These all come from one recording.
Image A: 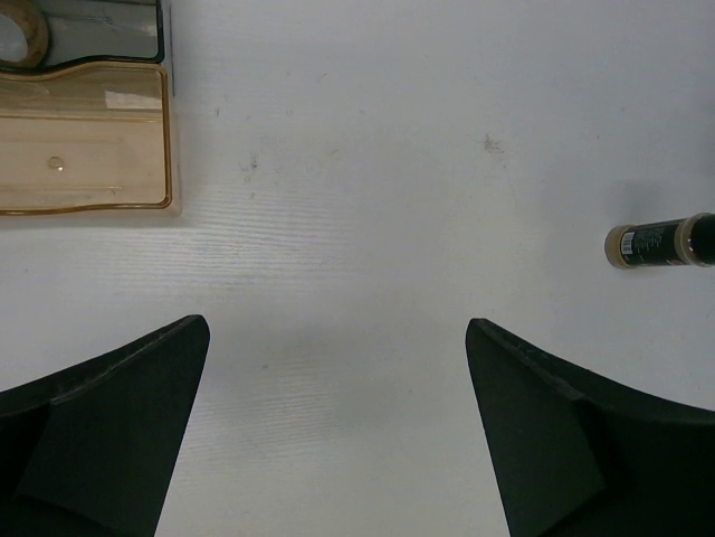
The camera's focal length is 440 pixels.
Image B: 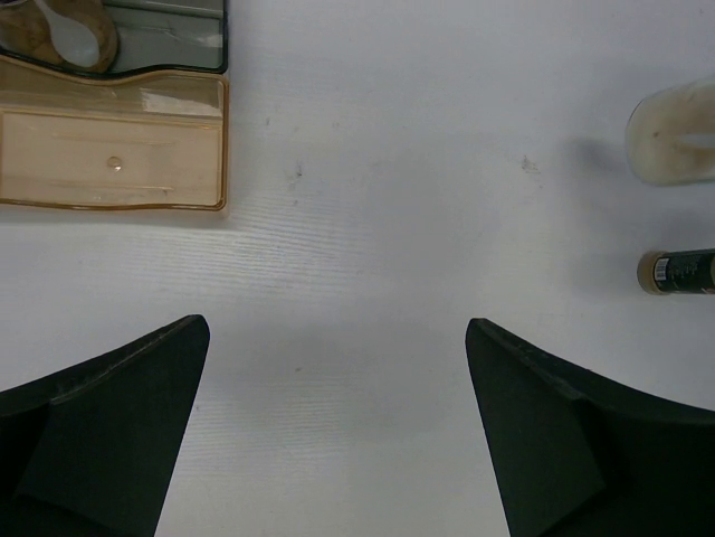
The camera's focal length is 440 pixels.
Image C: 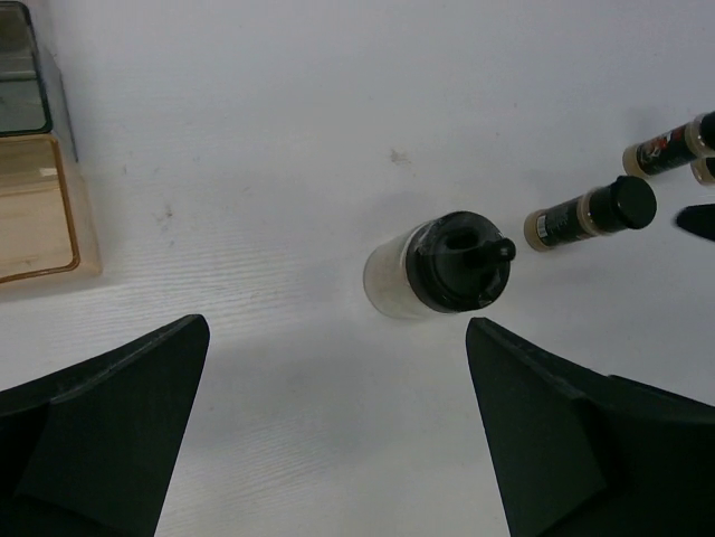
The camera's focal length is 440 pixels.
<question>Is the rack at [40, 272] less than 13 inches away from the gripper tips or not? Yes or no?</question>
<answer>Yes.</answer>
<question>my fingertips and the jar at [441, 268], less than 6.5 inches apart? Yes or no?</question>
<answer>Yes.</answer>
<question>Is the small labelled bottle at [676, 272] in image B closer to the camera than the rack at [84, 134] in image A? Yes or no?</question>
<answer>No.</answer>
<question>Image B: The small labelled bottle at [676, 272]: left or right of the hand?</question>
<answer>right</answer>
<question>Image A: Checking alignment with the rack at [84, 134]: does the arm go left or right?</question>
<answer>left</answer>
